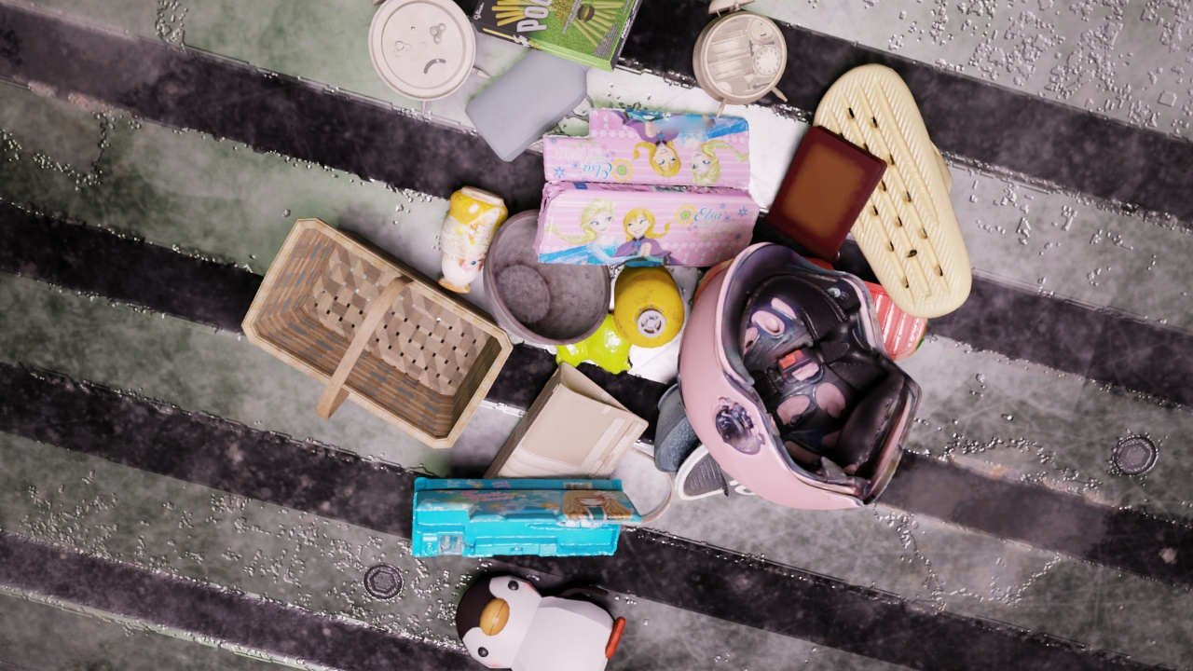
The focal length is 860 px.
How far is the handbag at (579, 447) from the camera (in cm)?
96.7
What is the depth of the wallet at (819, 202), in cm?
87.4
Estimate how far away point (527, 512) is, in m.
0.862
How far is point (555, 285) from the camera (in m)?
0.863
